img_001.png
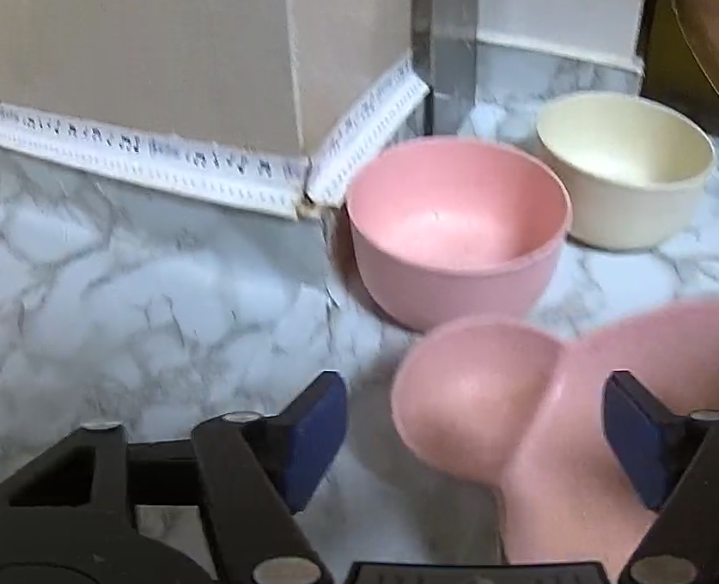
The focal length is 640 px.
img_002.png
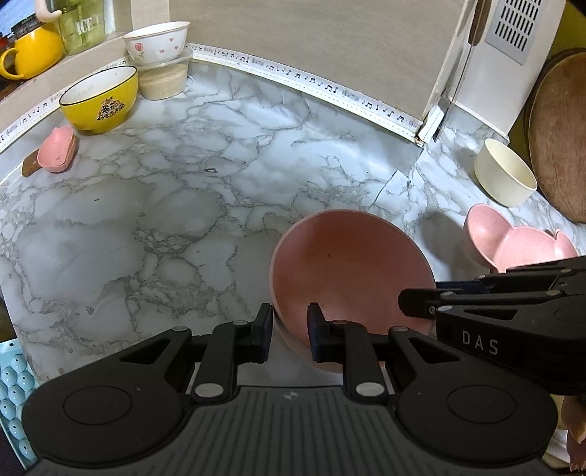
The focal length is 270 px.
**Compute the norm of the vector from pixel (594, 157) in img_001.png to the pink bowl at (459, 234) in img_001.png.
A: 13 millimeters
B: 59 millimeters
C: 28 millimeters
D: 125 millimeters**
D

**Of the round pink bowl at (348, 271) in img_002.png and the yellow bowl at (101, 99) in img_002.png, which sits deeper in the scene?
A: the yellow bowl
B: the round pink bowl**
A

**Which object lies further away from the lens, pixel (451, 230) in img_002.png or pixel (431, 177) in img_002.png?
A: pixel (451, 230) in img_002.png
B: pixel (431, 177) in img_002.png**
B

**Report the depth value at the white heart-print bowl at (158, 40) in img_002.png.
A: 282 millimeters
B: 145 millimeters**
A

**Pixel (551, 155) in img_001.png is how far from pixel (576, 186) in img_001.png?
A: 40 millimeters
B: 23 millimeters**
B

